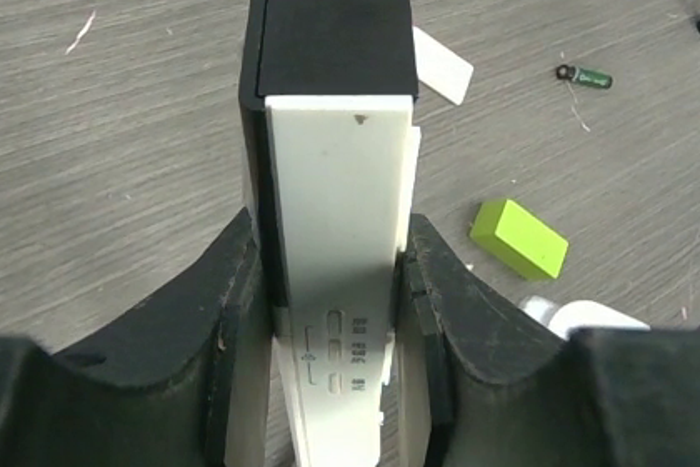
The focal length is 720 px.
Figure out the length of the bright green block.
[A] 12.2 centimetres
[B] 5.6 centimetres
[B] 5.6 centimetres
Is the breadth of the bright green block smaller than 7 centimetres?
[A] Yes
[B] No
[A] Yes
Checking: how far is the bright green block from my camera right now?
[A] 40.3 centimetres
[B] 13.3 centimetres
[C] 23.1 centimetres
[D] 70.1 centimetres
[A] 40.3 centimetres
